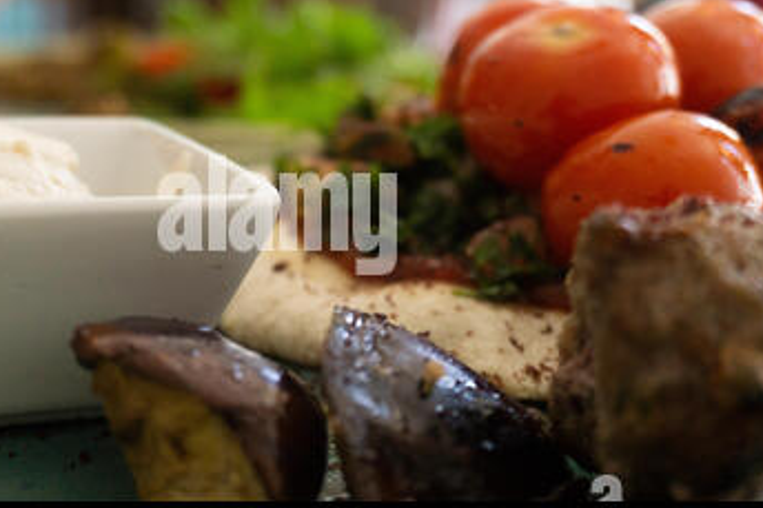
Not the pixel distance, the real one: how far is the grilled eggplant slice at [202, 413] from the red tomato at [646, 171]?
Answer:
~0.11 meters
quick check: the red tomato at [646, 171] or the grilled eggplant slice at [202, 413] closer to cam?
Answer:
The grilled eggplant slice, I think.
